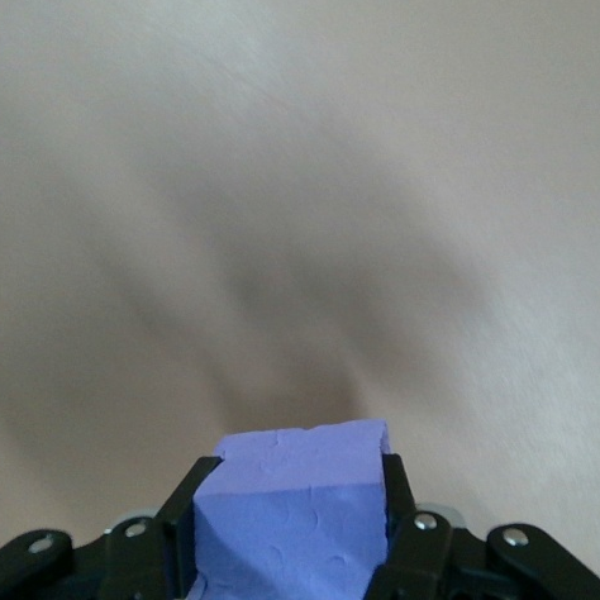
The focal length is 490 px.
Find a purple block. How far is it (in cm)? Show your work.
Position in the image: (293, 505)
Opposite edges: (195, 510), (385, 510)
Size in pixels = 385 - 195 = 190 px
Actual size ≈ 5.0 cm
Distance from the camera = focal length * actual size / size in pixels = 490 * 5.0 / 190 = 12.9 cm
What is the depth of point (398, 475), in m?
0.141
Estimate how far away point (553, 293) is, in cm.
23.1
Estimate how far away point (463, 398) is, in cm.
23.9
